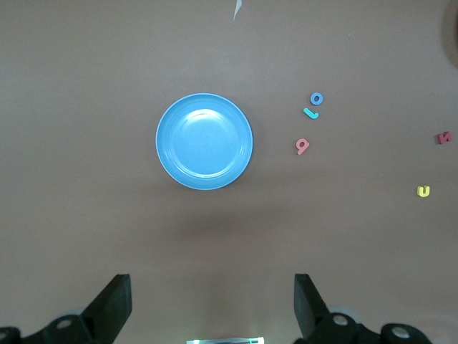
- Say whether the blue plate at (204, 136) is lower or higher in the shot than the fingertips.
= higher
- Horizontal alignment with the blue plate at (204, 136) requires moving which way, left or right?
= left
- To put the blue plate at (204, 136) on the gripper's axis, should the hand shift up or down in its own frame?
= up
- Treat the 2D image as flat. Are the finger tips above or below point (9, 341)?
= above
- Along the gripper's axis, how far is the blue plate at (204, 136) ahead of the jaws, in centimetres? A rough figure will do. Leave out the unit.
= 43
